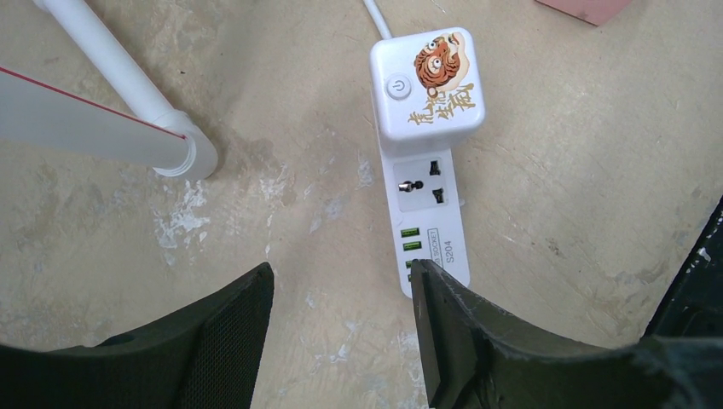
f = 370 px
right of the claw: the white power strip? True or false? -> true
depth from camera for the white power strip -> about 7.6 inches
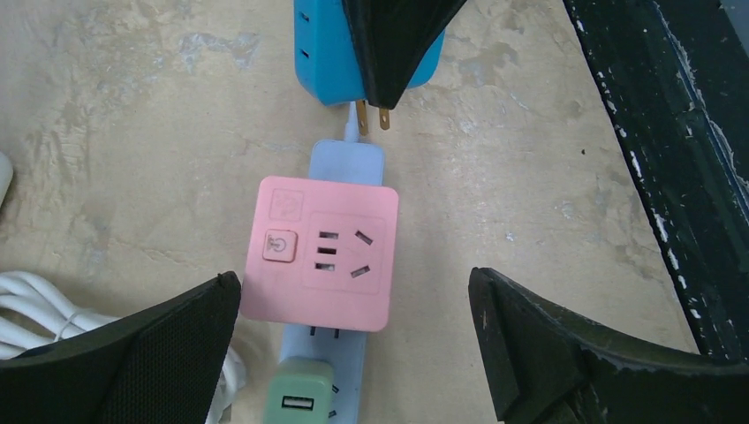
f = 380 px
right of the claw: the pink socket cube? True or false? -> false
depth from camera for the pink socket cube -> about 6.0 inches
